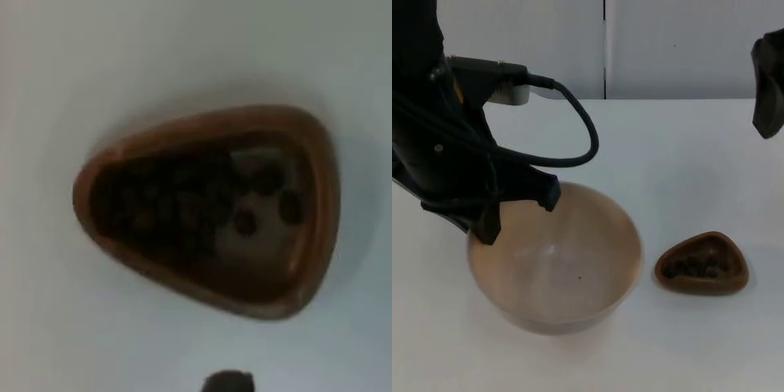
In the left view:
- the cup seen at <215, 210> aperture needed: 96 millimetres.
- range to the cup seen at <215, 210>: 308 millimetres.
